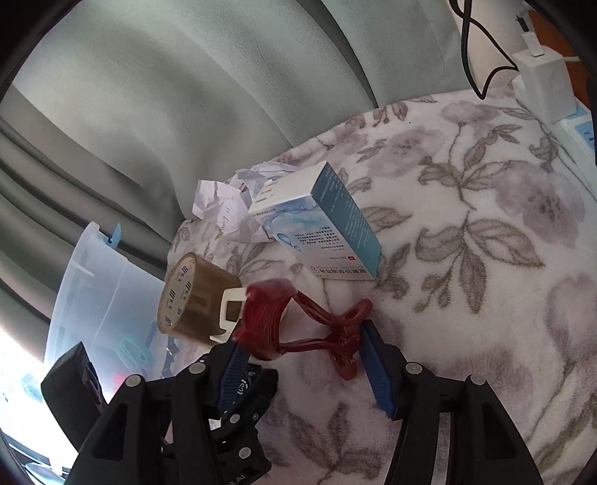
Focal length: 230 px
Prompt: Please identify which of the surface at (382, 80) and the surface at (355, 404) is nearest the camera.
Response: surface at (355, 404)

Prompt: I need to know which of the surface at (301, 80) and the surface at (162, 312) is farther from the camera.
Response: surface at (162, 312)

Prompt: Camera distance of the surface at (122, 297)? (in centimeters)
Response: 17.9

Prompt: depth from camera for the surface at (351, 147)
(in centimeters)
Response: 21.1

